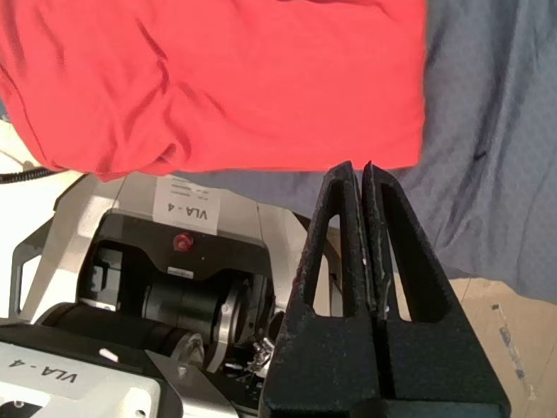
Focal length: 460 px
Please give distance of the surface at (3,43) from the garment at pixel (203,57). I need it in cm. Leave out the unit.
12.9
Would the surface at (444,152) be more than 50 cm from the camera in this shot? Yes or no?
No
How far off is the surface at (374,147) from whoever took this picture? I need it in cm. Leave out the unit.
28.1
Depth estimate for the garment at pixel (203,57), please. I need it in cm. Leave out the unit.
28.5
